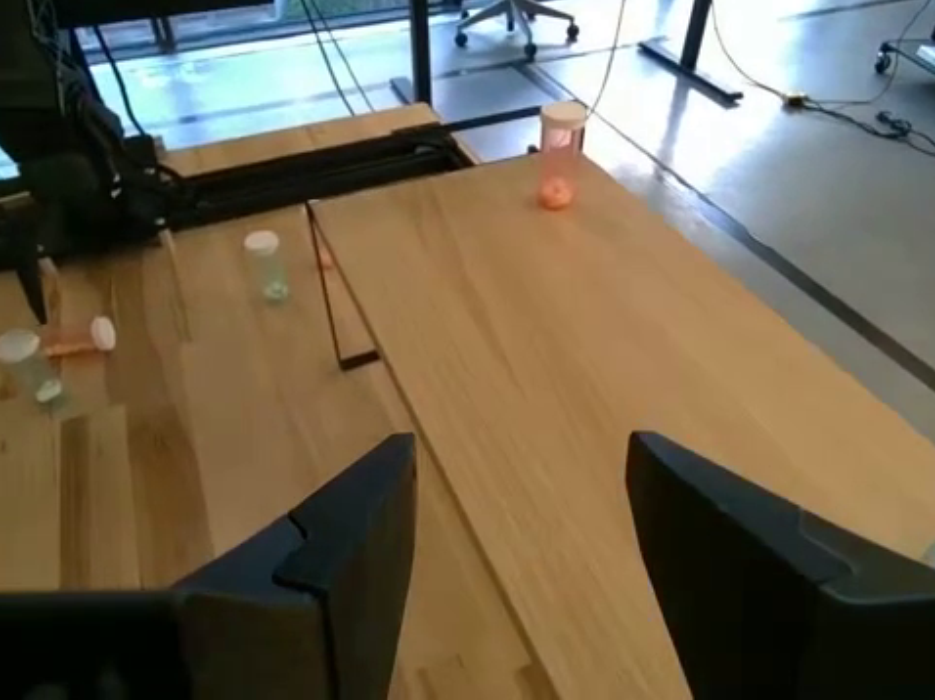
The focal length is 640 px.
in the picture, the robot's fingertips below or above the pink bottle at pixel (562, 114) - Below.
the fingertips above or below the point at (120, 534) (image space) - Above.
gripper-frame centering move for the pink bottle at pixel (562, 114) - 2 inches to the right, 2 inches up.
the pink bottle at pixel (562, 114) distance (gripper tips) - 12 inches.
